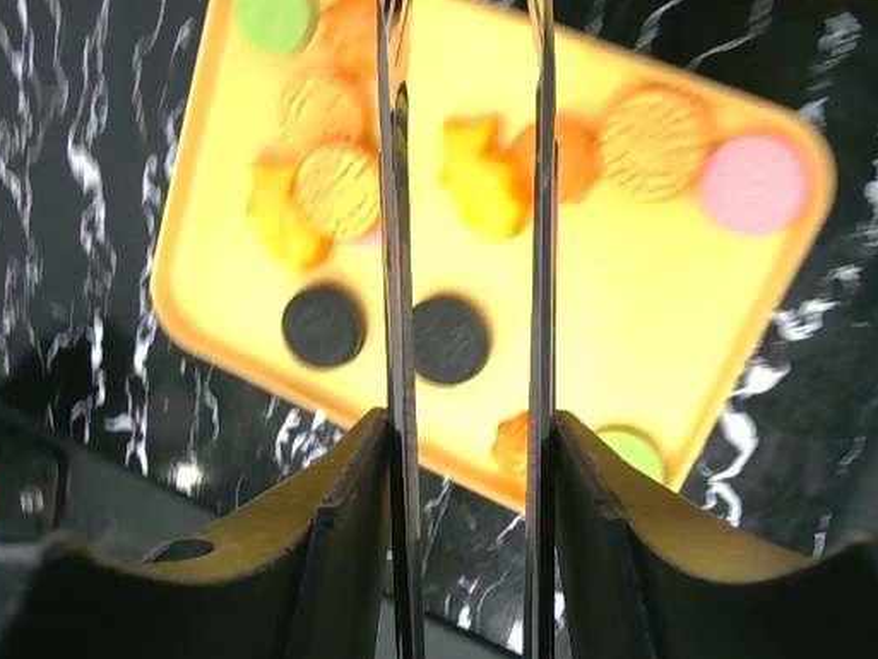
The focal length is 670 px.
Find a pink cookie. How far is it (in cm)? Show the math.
Position in the image: (753, 185)
Opposite edges: (700, 184), (806, 184)
Span in the image = 806 - 700 = 106 px
Actual span ~ 4.3 cm
Depth = focal length * actual span / span in the image = 670 * 4.3 / 106 = 27.2 cm
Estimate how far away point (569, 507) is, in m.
0.12
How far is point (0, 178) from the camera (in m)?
0.41
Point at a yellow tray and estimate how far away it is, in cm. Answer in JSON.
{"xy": [666, 296], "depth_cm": 31.4}
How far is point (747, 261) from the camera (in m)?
0.30
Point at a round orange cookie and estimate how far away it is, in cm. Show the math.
Position in the image: (654, 137)
Opposite edges: (656, 88), (656, 199)
Span in the image = 199 - 88 = 111 px
Actual span ~ 4.7 cm
Depth = focal length * actual span / span in the image = 670 * 4.7 / 111 = 28.4 cm
